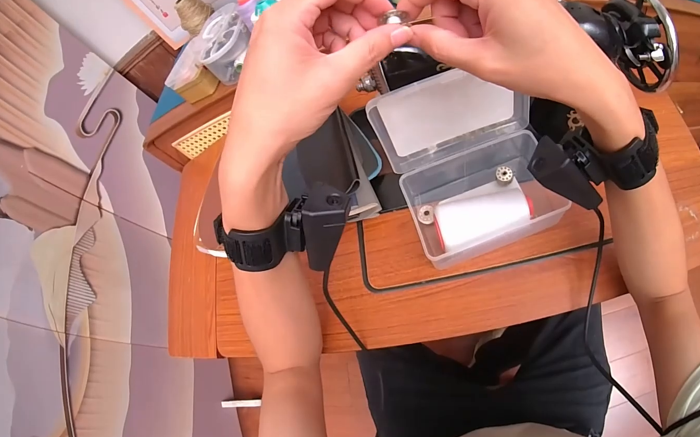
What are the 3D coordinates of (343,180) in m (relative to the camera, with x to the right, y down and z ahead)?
(-0.007, -0.042, 0.362)

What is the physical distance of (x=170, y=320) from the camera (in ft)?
1.718

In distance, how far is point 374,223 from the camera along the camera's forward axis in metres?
0.411

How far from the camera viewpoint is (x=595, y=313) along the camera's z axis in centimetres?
44.1

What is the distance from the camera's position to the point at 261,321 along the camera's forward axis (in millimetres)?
259

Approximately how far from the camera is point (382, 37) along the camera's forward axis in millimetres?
162

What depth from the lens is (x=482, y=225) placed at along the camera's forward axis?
310 mm

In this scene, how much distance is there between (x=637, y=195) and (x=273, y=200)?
0.252 metres

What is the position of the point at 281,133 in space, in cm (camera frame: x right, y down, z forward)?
(-3.7, -4.6, 16.8)

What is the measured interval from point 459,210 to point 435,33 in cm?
19.8

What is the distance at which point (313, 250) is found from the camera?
246 mm

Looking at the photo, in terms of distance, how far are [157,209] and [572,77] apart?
1119 millimetres

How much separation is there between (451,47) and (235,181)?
144mm

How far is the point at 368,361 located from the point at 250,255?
0.513 meters

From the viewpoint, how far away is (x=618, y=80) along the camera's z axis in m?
0.120

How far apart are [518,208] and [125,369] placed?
1053 millimetres

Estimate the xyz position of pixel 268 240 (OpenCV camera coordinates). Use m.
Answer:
(-0.056, 0.015, 0.213)

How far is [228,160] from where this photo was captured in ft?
0.577
